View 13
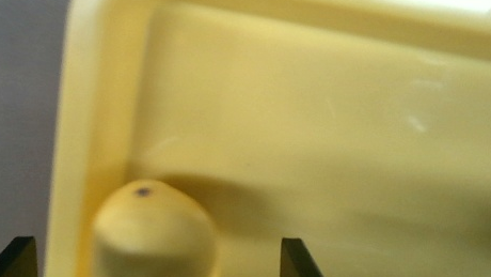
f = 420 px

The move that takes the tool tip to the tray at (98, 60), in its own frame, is 0.026 metres to the left, 0.081 metres up and 0.015 metres forward.
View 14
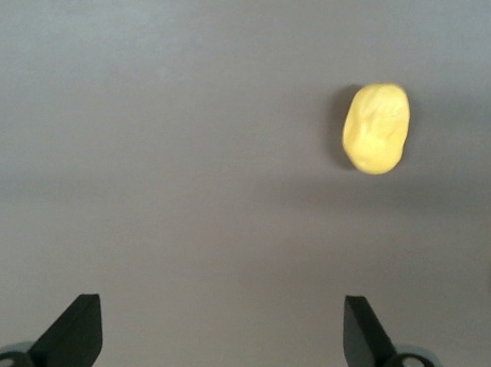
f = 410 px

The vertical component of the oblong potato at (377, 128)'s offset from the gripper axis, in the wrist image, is 0.078 metres up.
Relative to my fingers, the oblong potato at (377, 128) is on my right.
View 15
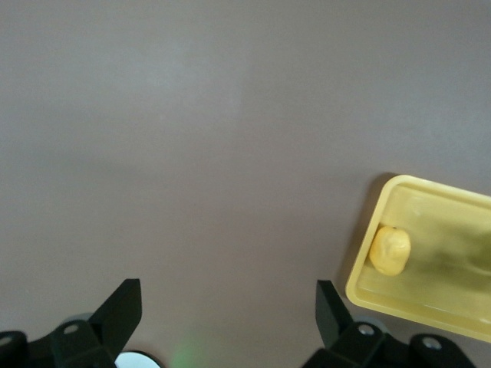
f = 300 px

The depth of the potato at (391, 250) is 0.508 metres.
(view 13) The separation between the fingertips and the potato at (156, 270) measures 0.005 metres.
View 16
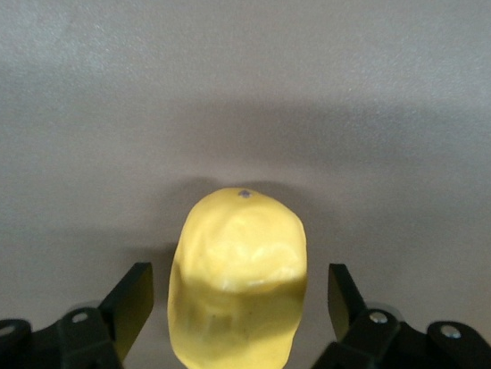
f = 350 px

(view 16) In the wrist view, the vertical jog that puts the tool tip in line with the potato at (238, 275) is 0.024 metres up.
